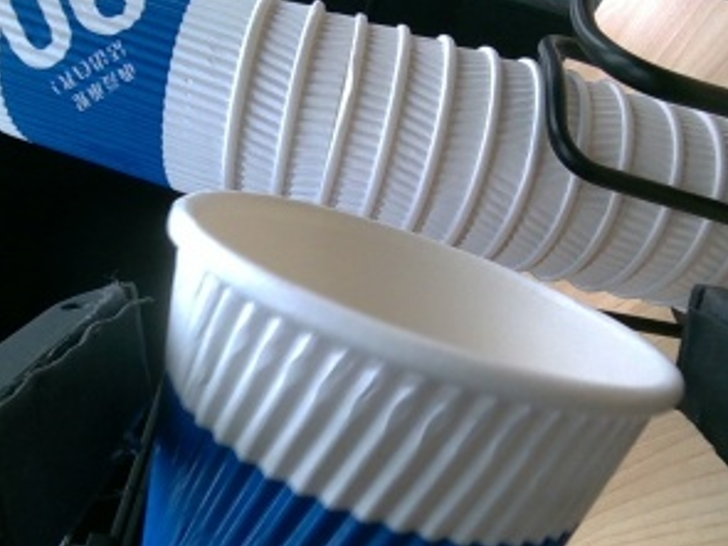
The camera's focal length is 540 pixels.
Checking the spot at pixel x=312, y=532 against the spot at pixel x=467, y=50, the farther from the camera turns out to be the spot at pixel x=467, y=50.
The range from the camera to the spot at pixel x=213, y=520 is seventy-one millimetres.
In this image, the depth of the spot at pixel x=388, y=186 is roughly one hundred seventy-three millimetres.
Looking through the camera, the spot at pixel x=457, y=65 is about one hundred seventy-two millimetres away.
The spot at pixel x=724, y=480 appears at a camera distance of two hundred twenty-five millimetres.
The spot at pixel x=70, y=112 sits one hundred sixty-eight millimetres from the camera.
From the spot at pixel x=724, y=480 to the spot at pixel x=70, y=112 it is two hundred eighty-six millimetres.
